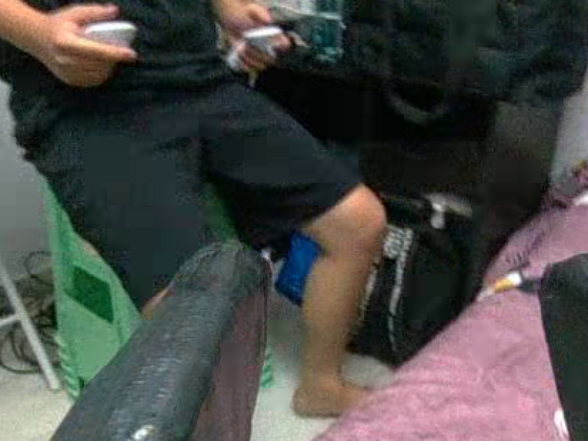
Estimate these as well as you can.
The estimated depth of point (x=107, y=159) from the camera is 0.869 metres.
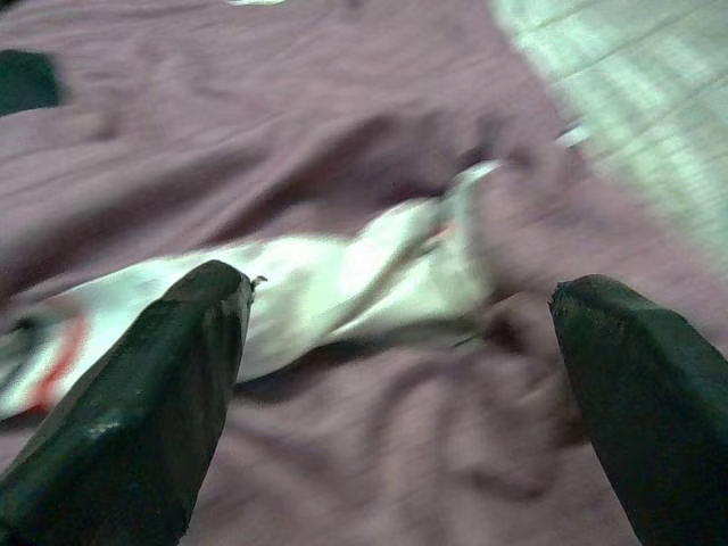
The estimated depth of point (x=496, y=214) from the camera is 0.157 metres.
